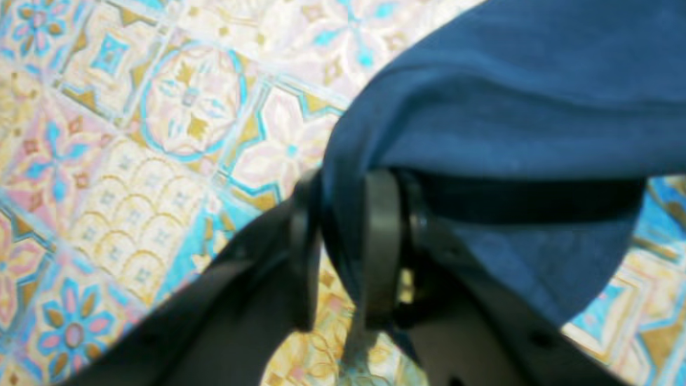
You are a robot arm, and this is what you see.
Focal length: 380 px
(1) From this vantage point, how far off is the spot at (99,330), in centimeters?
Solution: Roughly 25 cm.
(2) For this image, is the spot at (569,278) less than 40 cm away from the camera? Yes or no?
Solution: Yes
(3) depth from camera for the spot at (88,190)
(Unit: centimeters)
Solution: Estimated at 28 cm.
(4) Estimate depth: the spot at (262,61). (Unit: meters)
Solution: It's about 0.26 m away.
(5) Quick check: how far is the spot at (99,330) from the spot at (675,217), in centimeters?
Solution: My estimate is 34 cm.
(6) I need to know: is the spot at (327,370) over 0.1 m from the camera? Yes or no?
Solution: Yes
